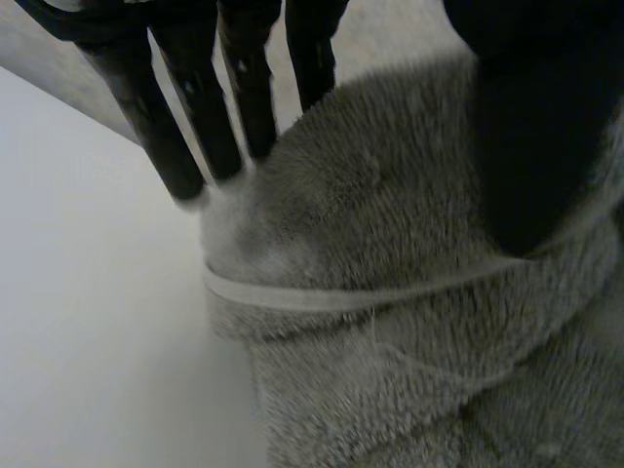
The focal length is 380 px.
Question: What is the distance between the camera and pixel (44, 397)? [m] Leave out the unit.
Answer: 0.267

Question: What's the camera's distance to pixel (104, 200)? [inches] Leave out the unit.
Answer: 15.5

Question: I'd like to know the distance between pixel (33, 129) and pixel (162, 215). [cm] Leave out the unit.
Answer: 16.4

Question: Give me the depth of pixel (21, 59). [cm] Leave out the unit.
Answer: 46.0

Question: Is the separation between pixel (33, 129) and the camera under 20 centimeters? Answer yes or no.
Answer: no

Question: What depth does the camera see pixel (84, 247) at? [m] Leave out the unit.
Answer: 0.352

